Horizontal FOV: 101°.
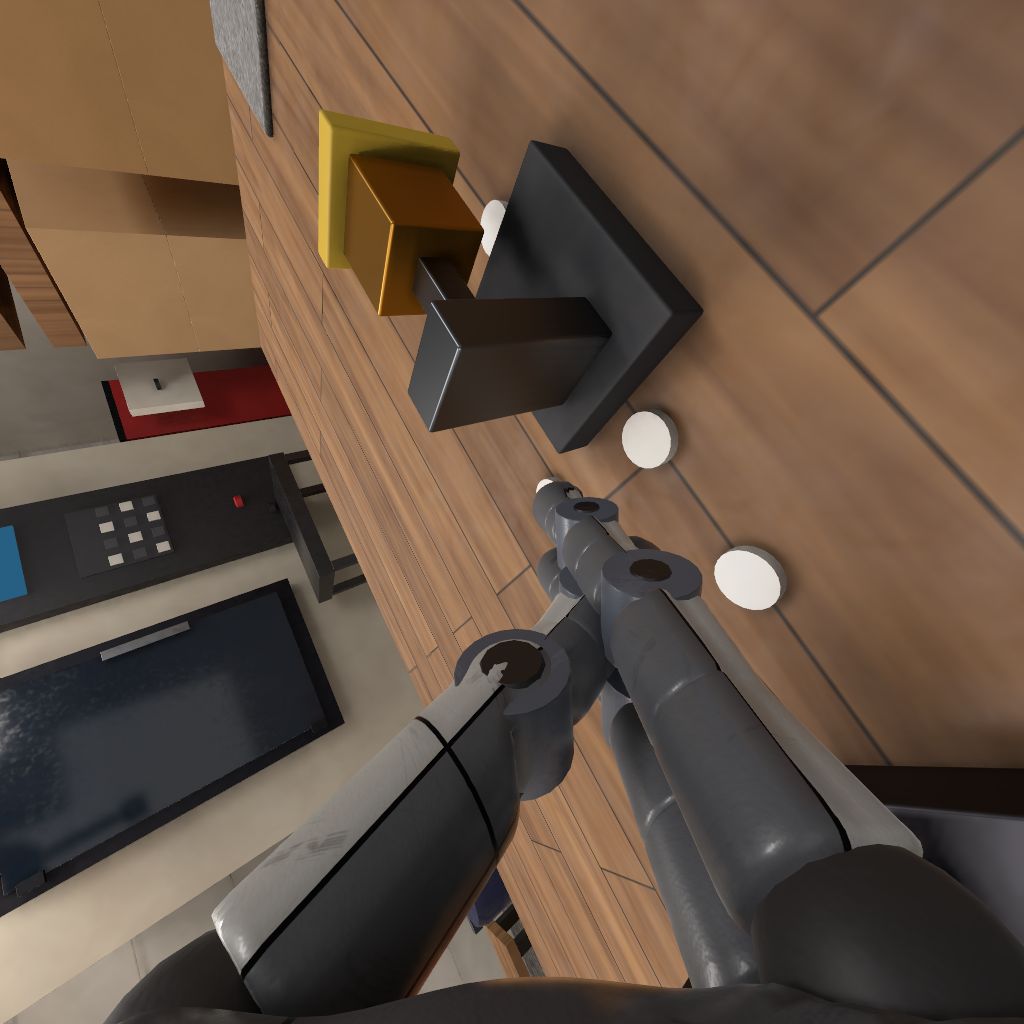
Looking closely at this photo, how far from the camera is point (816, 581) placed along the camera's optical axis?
0.214 m

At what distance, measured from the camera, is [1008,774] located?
172 mm

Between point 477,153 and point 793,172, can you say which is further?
point 477,153

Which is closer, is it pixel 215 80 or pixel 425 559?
pixel 425 559

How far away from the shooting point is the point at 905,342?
16.3cm

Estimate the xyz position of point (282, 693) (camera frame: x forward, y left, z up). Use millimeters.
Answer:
(2876, 1582, -1251)

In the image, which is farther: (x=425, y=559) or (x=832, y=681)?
(x=425, y=559)

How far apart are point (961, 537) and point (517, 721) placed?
0.208 m

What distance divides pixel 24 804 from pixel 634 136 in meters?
3.764

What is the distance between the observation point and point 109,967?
10.901 ft

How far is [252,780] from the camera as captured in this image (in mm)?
2702

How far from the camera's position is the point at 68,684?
2498 mm

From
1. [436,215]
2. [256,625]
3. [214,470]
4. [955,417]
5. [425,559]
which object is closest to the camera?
[955,417]

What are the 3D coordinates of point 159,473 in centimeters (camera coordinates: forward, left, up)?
(335.1, 283.2, 30.9)

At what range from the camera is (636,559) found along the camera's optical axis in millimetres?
80

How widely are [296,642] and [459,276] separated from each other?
3.409m

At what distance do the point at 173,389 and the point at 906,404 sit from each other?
15.288 feet

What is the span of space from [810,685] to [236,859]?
3.534m

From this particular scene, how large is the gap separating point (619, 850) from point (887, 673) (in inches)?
15.25

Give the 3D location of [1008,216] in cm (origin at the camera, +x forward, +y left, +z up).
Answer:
(13.6, -16.1, 9.6)

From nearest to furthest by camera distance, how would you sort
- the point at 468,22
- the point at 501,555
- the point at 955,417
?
1. the point at 955,417
2. the point at 468,22
3. the point at 501,555

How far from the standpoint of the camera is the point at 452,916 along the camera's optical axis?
0.048 meters

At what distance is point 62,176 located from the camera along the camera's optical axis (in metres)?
1.870
